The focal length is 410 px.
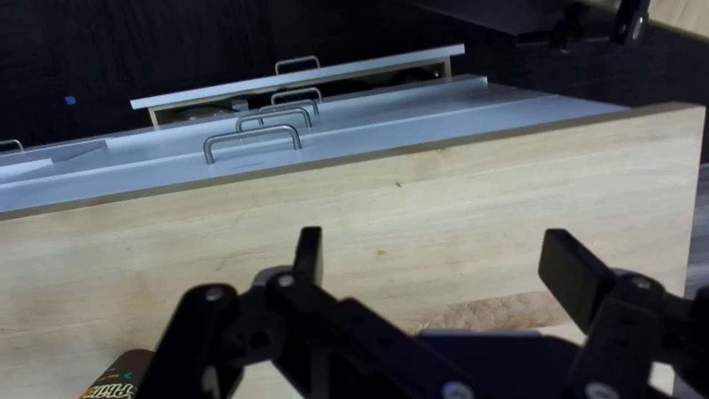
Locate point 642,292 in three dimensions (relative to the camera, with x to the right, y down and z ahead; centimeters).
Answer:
(7.7, 2.5, 11.0)

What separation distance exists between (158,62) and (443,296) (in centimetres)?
130.6

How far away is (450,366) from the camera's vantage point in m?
0.075

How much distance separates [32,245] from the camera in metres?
0.363

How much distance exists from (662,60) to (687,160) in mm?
1352

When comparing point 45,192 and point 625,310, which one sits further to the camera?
point 45,192

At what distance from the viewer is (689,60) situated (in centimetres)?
139.1

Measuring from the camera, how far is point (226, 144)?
529 mm

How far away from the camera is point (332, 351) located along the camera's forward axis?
0.090m

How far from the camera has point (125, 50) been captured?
4.305 ft

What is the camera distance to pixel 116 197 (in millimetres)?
359

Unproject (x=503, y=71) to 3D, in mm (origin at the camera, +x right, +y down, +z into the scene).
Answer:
(495, -440, 1379)

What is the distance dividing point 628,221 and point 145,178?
1.548ft

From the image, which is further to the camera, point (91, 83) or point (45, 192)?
point (91, 83)

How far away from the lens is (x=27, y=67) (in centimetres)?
132.0

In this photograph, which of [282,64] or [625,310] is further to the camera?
[282,64]

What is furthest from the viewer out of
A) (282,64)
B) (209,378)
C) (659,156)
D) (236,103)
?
(282,64)

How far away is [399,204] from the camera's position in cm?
35.9

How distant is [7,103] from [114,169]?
4.047ft

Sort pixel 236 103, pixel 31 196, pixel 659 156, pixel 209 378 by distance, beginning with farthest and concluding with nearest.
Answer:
pixel 236 103
pixel 31 196
pixel 659 156
pixel 209 378

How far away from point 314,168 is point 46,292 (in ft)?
0.913

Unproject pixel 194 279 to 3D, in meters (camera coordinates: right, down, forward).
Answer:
(-0.151, 0.073, 0.378)

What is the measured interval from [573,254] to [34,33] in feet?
5.502
